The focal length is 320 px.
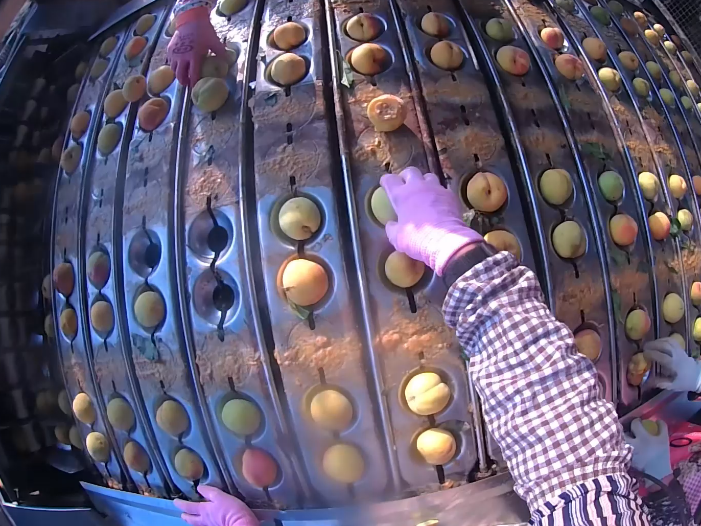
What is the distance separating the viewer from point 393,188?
38.1 centimetres

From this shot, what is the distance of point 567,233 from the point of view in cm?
40.3

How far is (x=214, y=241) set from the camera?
690 mm

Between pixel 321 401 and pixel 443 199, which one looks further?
pixel 321 401

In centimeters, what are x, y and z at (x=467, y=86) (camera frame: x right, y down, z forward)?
(18.9, -30.5, 44.9)

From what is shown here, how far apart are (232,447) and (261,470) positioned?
6.0 cm

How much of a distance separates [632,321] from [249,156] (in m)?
0.722

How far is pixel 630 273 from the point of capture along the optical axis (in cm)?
40.1

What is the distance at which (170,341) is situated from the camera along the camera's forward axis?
43.6cm

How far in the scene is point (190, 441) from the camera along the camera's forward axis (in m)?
0.415

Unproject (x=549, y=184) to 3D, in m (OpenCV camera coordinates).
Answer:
(0.314, -0.130, 0.418)

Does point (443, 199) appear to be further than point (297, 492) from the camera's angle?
No

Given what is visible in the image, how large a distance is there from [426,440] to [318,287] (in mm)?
265

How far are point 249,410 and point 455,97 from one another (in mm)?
586

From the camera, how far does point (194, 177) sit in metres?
0.465

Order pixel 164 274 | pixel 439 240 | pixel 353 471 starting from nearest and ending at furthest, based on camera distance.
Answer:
pixel 439 240 < pixel 353 471 < pixel 164 274

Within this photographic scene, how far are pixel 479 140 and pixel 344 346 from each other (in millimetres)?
375

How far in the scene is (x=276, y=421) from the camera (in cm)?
41.8

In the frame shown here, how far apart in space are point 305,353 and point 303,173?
260mm

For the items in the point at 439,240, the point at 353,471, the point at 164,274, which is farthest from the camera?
the point at 164,274

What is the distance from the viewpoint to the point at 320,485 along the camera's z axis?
397 mm

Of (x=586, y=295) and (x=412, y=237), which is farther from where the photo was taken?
(x=586, y=295)

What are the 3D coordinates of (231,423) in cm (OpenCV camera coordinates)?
(-18.8, 23.6, 40.5)
